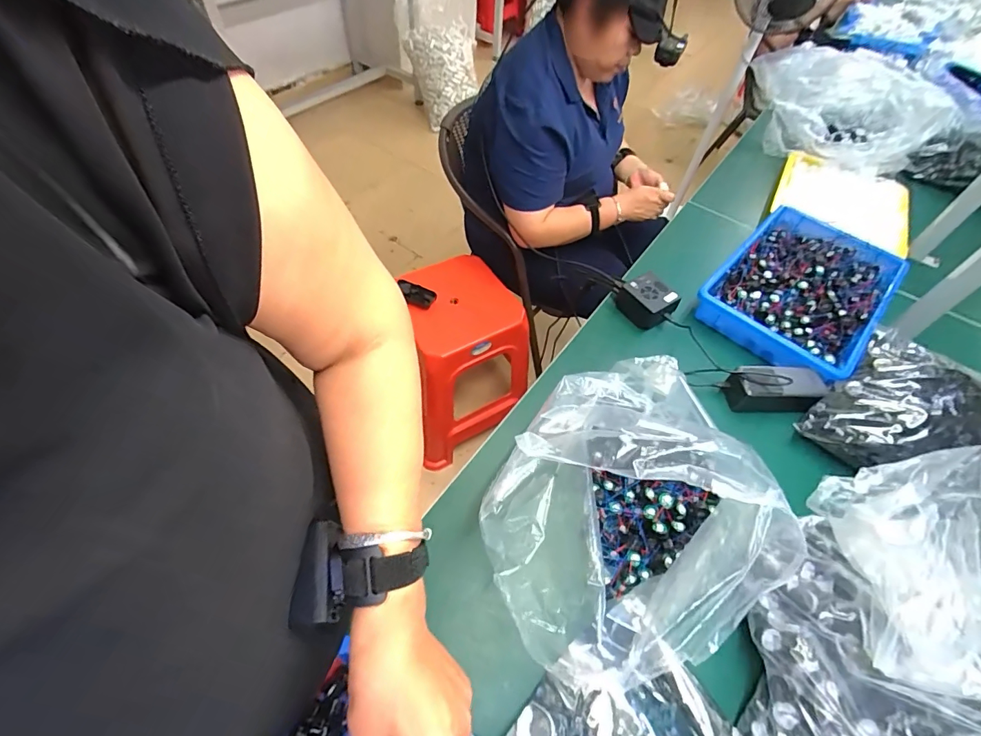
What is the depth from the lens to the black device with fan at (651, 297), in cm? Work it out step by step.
Opposite edges: (622, 282), (664, 320)
True size across the view ≈ 9.6 cm
Size in pixels = √((664 - 622)² + (320 - 282)²) = 57 px
Focal length ≈ 450 px
Depth = focal length · true size / size in pixels = 450 · 9.6 / 57 = 75.8 cm
